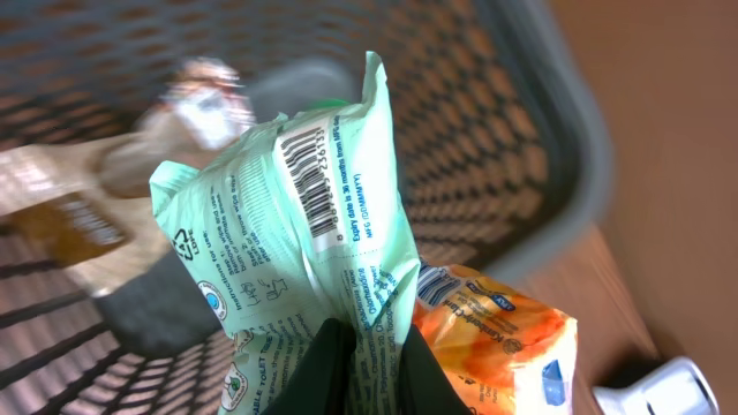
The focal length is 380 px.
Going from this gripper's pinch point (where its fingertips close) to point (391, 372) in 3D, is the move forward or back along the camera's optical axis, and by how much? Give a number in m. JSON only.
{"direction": "back", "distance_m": 0.019}

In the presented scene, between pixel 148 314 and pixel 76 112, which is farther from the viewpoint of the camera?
pixel 148 314

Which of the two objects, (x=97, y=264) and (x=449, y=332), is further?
(x=97, y=264)

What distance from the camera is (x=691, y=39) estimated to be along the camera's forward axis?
0.418 metres

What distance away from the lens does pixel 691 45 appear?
1.378 feet

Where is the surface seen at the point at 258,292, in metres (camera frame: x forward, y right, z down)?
(0.096, -0.029, 0.021)

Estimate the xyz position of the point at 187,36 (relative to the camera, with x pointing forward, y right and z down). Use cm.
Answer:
(31.1, -15.3, -14.4)

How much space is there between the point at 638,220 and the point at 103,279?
69.5cm

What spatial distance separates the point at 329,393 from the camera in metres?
0.062

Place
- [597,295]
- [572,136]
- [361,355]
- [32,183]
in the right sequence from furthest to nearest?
[597,295]
[32,183]
[572,136]
[361,355]

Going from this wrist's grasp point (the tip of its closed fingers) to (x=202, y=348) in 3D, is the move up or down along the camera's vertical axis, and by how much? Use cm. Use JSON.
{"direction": "down", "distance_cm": 10.1}

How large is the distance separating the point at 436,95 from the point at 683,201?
0.391 m

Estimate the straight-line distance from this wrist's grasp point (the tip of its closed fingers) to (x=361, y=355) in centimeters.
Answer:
1.6

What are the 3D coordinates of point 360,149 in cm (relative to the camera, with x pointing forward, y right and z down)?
(8.0, -0.2, -1.3)

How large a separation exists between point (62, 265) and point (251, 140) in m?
0.355

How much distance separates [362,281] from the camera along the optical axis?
0.080 meters

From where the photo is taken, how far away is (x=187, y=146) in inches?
13.70

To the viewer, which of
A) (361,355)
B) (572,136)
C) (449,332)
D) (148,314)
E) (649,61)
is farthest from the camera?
(649,61)

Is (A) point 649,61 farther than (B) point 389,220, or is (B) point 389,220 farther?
(A) point 649,61

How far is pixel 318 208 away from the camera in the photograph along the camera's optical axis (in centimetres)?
8.3

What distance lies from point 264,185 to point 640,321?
738 millimetres

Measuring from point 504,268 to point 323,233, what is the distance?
188 millimetres

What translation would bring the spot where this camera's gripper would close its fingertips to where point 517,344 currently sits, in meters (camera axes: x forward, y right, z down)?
(0.006, 0.041, 0.003)

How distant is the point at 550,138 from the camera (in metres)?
0.274

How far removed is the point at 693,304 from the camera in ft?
1.757

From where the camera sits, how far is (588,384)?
571 mm

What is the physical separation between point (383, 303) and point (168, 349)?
0.386 meters
